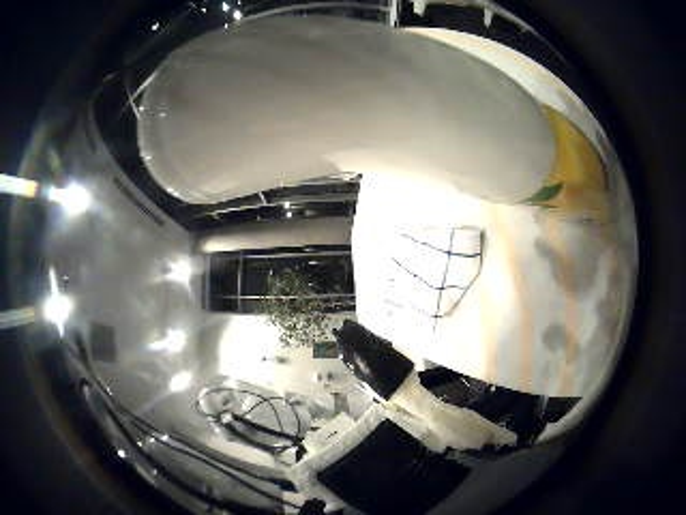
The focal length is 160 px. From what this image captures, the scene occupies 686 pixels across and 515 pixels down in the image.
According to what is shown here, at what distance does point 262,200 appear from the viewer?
246.4 cm

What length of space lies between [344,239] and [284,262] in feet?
4.920

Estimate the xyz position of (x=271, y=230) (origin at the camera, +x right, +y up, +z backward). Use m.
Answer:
(-1.281, 0.417, -2.802)

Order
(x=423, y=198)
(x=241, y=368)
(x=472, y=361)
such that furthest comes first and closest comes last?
(x=241, y=368), (x=423, y=198), (x=472, y=361)

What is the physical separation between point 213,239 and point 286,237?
148.7 centimetres

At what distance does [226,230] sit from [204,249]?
616mm

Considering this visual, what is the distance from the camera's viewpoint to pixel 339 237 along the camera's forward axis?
2.922 meters

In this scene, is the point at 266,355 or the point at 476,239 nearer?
the point at 476,239

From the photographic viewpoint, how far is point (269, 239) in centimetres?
282.8

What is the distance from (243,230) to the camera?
2.743 meters

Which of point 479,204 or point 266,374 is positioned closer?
point 479,204

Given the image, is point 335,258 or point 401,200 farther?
point 335,258

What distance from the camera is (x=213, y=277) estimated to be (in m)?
3.091

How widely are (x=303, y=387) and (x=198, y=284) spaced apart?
2.925 metres

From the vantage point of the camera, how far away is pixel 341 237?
2.924 metres

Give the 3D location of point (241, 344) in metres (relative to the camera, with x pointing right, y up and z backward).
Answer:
(-1.938, -1.749, -2.561)

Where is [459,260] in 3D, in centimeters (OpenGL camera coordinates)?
(16.8, -1.0, -20.1)

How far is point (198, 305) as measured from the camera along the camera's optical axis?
2.545 m

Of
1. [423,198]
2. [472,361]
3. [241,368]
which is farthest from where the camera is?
[241,368]

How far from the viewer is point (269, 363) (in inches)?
98.88

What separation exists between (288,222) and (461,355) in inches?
117.17

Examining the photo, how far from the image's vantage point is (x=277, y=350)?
264.9 cm

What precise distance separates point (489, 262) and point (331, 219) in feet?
9.278
